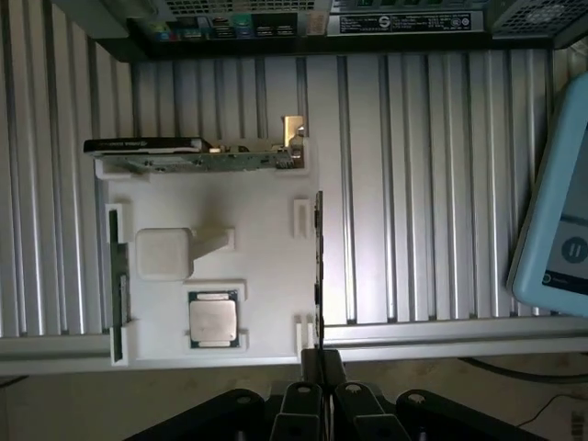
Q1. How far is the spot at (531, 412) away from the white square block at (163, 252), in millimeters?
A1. about 1421 millimeters

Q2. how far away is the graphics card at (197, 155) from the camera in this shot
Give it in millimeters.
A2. about 263 millimeters

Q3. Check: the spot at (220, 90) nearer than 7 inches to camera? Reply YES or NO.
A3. NO

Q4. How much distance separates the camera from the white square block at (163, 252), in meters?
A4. about 0.195 meters

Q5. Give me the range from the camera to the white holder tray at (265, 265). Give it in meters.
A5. about 0.338 meters

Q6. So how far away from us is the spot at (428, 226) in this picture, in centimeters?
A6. about 34.6 centimeters

